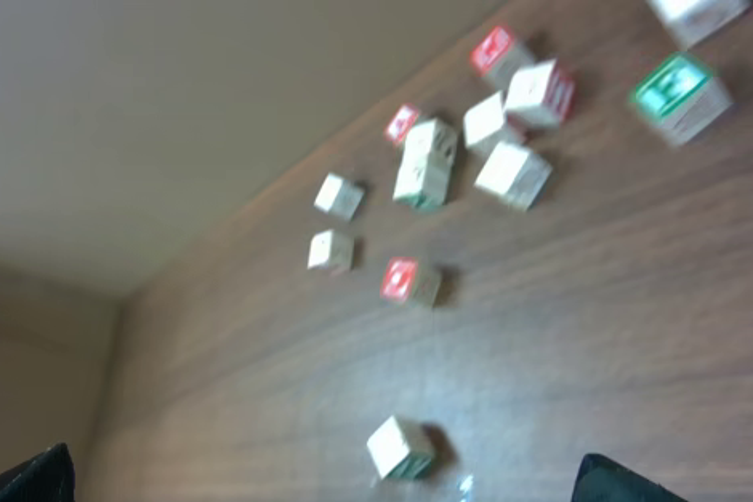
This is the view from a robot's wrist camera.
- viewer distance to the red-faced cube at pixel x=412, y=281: 38.5 cm.
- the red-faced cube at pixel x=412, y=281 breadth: 4.1 cm.
